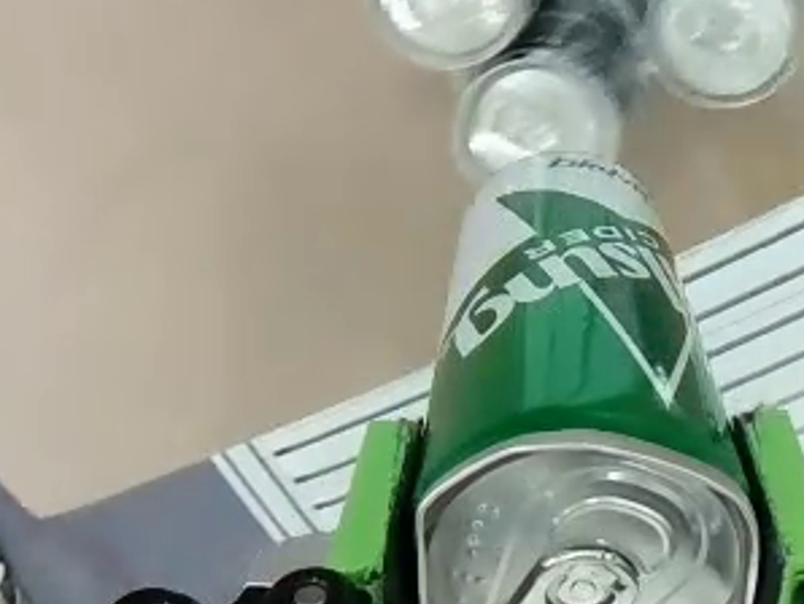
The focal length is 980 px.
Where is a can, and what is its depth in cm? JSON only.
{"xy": [584, 519], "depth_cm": 11.2}
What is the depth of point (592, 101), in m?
0.323
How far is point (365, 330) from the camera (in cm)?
55.1
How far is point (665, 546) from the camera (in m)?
0.112
